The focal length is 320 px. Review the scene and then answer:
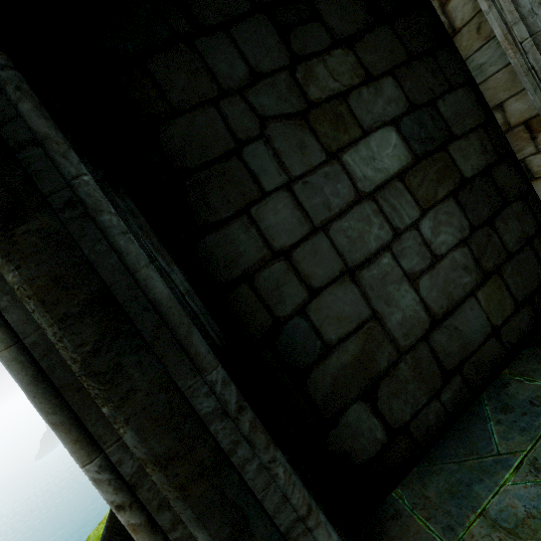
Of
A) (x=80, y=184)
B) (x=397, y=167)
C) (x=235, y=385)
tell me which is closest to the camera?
(x=80, y=184)

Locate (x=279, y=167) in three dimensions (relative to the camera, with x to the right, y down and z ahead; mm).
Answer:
(70, -693, 2098)

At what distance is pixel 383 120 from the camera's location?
2.32m

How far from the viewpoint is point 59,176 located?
1.25 metres

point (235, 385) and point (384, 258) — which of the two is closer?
point (235, 385)

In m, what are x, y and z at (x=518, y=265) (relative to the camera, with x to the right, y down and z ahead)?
(2.07, -0.05, 2.55)

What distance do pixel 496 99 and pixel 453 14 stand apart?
0.77 m

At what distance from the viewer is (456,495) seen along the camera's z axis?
1.89 m

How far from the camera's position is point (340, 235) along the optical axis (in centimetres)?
218

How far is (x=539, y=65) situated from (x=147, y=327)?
307cm

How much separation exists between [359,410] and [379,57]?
8.49 feet

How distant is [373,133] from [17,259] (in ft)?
7.28

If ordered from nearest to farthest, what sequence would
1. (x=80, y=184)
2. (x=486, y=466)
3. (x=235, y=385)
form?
1. (x=80, y=184)
2. (x=235, y=385)
3. (x=486, y=466)

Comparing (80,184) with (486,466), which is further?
(486,466)

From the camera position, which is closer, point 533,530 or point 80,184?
point 80,184

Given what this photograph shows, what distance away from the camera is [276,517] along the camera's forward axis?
138cm

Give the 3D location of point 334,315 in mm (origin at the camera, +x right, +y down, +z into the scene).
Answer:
(438, 299, 2135)

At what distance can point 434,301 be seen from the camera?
2.33 meters

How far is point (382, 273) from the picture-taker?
224cm

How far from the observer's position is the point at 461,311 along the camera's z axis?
2387 millimetres

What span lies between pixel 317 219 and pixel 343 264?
0.36m

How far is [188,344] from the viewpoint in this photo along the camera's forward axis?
51.2 inches

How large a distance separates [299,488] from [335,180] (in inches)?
70.2
